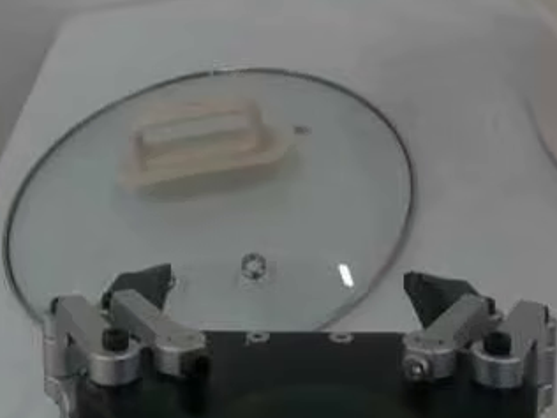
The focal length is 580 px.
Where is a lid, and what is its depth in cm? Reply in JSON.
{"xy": [233, 177], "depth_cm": 40.2}
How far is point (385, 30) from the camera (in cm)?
54.1
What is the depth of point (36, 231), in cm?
39.0
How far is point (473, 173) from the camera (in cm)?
38.3
